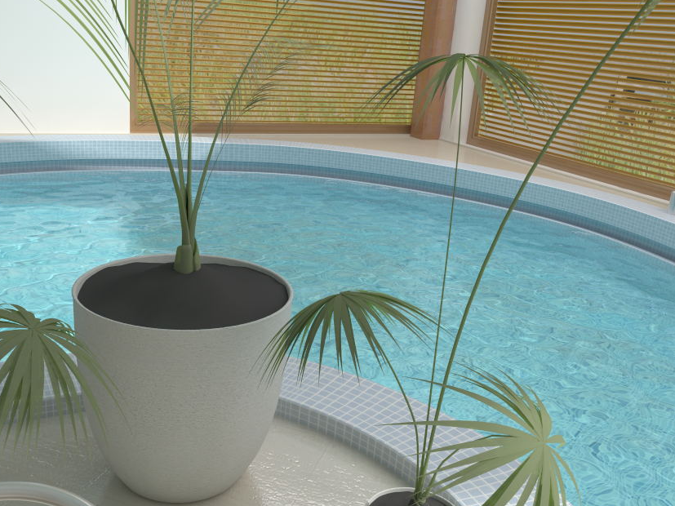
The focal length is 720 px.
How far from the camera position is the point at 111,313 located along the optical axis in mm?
2006

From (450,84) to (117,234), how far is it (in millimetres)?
5919

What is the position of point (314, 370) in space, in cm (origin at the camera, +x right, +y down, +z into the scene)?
(-9, 49, 298)

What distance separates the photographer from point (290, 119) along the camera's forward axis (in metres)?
15.9

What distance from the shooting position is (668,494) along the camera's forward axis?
2.95 metres

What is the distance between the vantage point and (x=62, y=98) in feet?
26.6

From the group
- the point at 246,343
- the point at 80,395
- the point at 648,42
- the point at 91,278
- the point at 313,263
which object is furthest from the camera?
the point at 648,42

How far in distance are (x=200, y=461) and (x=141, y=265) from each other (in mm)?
702

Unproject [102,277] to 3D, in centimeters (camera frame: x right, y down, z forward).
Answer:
(-74, 8, 225)

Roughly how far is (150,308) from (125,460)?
1.52ft

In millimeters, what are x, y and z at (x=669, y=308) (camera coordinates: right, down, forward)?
(2309, 390, 5106)

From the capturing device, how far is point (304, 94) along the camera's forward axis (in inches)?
619

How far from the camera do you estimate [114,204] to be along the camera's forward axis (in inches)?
257

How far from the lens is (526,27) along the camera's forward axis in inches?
369

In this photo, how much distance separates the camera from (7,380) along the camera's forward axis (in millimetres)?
1311

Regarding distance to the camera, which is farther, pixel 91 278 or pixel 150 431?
pixel 91 278

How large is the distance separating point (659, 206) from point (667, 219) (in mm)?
963

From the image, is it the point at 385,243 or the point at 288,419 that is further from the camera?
the point at 385,243

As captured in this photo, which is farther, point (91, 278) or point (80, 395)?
point (80, 395)

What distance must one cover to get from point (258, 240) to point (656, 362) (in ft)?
10.0

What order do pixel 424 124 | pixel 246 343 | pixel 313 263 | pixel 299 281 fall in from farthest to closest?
pixel 424 124
pixel 313 263
pixel 299 281
pixel 246 343

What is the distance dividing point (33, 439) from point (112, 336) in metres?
0.82

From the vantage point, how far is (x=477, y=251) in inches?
238
